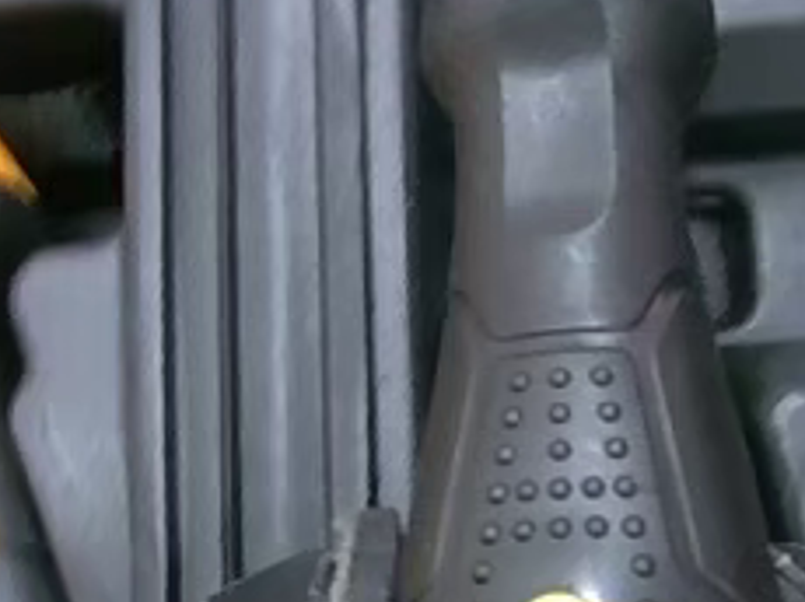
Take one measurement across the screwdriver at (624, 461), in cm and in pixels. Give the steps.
True size ≈ 2.0 cm
Opposite edges: (421, 468), (750, 458)
Size in pixels = sqrt((750 - 421)^2 + (468 - 458)^2) = 329 px
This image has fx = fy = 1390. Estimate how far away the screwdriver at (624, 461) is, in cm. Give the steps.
Depth = focal length * true size / size in pixels = 1390 * 2.0 / 329 = 8.4 cm
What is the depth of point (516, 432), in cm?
8.2
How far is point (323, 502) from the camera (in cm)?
11.4
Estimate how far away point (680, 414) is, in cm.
8.2
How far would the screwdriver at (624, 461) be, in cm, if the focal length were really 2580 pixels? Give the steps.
Depth = focal length * true size / size in pixels = 2580 * 2.0 / 329 = 15.7 cm
